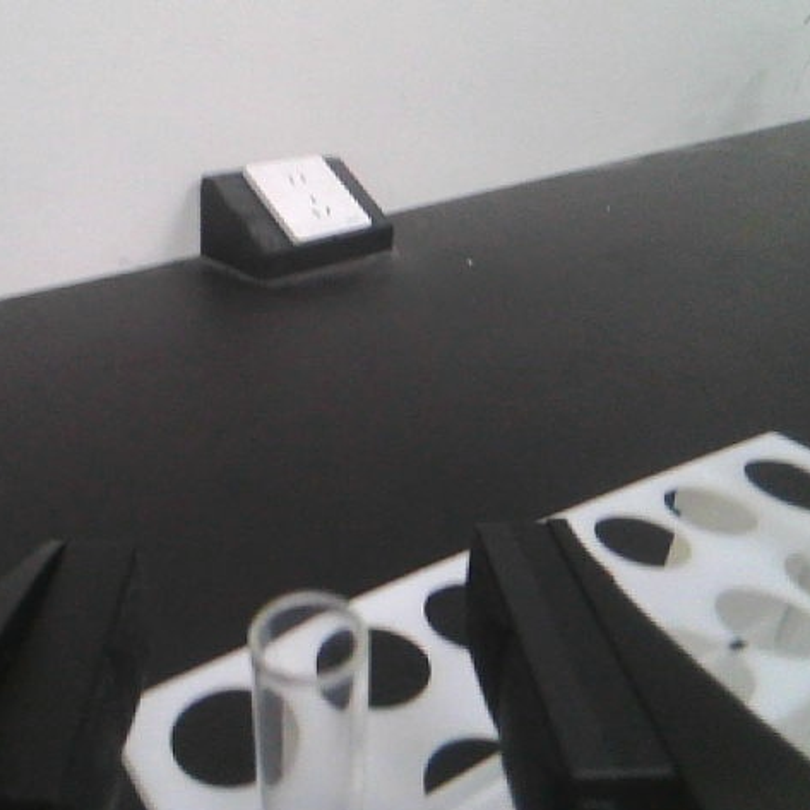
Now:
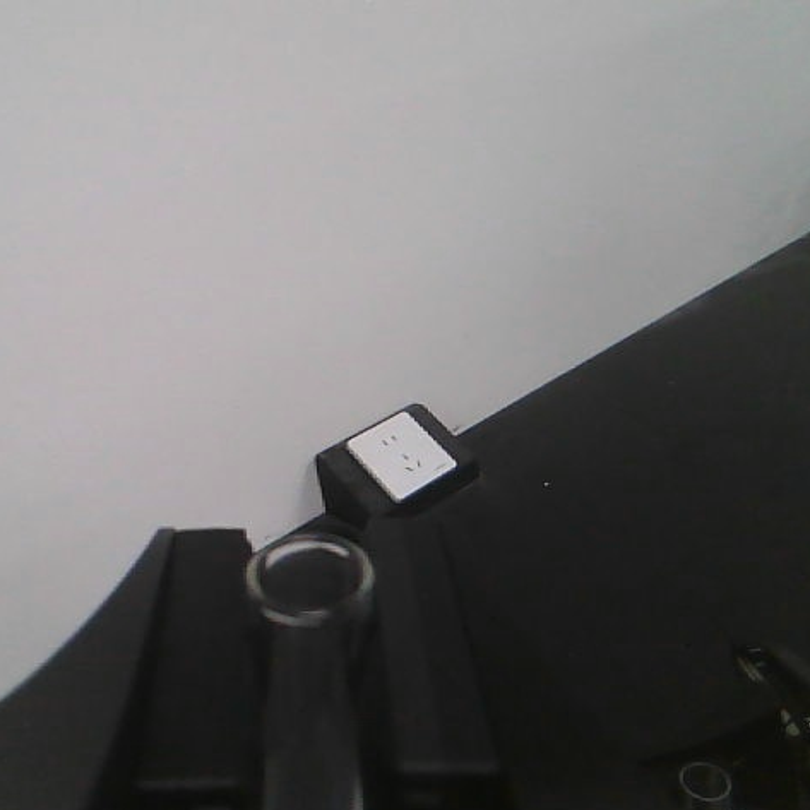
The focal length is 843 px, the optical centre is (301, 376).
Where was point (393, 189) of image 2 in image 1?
out of view
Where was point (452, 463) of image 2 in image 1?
[367, 220]
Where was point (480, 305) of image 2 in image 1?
[424, 65]
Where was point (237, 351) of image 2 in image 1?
out of view
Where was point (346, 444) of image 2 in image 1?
[244, 170]
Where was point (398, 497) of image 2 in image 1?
[298, 238]
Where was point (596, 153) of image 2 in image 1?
out of view
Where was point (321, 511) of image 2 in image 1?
[195, 250]
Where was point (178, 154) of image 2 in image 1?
out of view
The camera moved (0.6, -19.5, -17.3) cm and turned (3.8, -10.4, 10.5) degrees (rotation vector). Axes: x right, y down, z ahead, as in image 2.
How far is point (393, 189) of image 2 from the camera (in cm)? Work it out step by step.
Match in image 1: out of view, so can't triangulate
Depth ≈ 87.4 cm
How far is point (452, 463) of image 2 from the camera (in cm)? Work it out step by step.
Match in image 1: (367, 220)
Lens distortion: small
With the camera's turn undone = (367, 220) rotated by (-3.8, 10.4, -10.5) degrees = (497, 250)
Shift in y = 250 − 463 = -213 px
Pixels from centre = 250 − 376 = -126 px
Depth = (focal length × move down − pixels from centre × move ahead) / shift = (843 × (-19.5) − (-126) × (-17.3)) / (-213) = (-16438.5 − 2179.8) / (-213) = -18618.3 / (-213) = 87.4 cm
